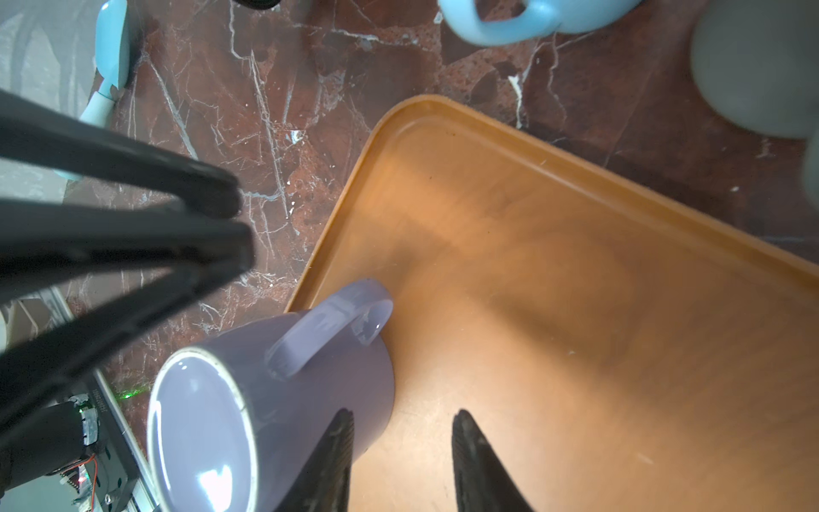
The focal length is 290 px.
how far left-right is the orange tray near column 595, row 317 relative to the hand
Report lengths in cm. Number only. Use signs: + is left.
-9.0

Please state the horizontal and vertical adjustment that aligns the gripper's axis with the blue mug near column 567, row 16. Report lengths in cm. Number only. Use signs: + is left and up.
[-7.4, 11.8]

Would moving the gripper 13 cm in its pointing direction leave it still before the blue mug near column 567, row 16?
Nope.

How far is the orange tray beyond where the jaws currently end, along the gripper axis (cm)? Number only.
4.2

